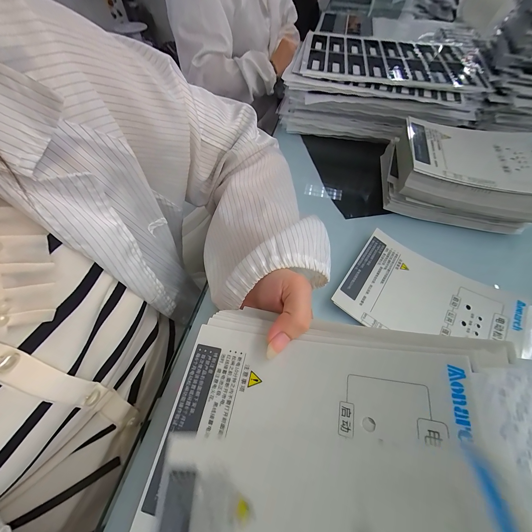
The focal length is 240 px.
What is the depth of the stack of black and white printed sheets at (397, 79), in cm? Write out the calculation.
Edges: (283, 78), (482, 98)
True size ≈ 36.6 cm
Size in pixels = sqrt((482 - 283)^2 + (98 - 78)^2) = 200 px
Depth = focal length * true size / size in pixels = 240 * 36.6 / 200 = 43.9 cm
